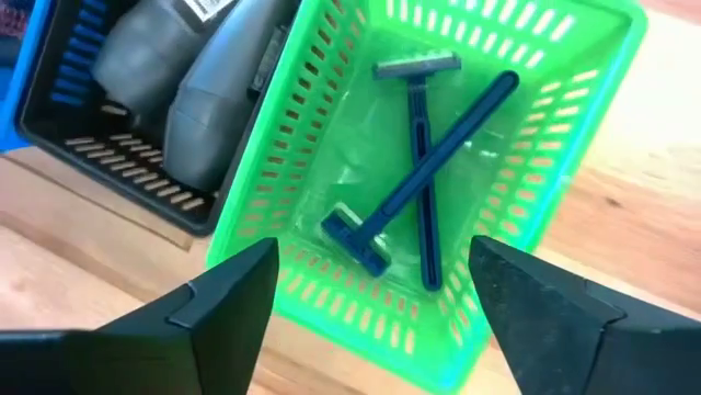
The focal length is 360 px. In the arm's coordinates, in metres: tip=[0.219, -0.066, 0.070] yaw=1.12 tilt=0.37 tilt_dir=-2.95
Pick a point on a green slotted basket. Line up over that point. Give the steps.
Green slotted basket: at (326, 157)
Where the gripper would land: (404, 222)
Gap right in the picture ≈ -0.042 m
Gap up in the picture ≈ 0.034 m
Picture right, in the arm's axes = (cos(yaw), sin(yaw)) = (cos(1.12), sin(1.12)) = (0.436, 0.900)
Picture up, in the arm's axes = (-sin(yaw), cos(yaw)) = (-0.900, 0.436)
Move = gap right × picture right + gap up × picture up = -0.042 × (0.436, 0.900) + 0.034 × (-0.900, 0.436) = (-0.049, -0.023) m
Goal = tip + move = (0.219, -0.066) + (-0.049, -0.023) = (0.170, -0.089) m
Length of the move = √((-0.049)² + (-0.023)²) = 0.054 m
Already lined up (within 0.02 m)? 0.054 ≥ 0.02, so no
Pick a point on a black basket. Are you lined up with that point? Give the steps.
Black basket: at (77, 124)
Where the gripper would land: (404, 222)
Gap right in the picture ≈ -0.166 m
Gap up in the picture ≈ 0.052 m
Picture right, in the arm's axes = (cos(yaw), sin(yaw)) = (cos(1.12), sin(1.12)) = (0.436, 0.900)
Picture up, in the arm's axes = (-sin(yaw), cos(yaw)) = (-0.900, 0.436)
Move = gap right × picture right + gap up × picture up = -0.166 × (0.436, 0.900) + 0.052 × (-0.900, 0.436) = (-0.119, -0.127) m
Goal = tip + move = (0.219, -0.066) + (-0.119, -0.127) = (0.100, -0.193) m
Length of the move = √((-0.119)² + (-0.127)²) = 0.174 m
Lined up (within 0.02 m)? 0.174 ≥ 0.02, so no
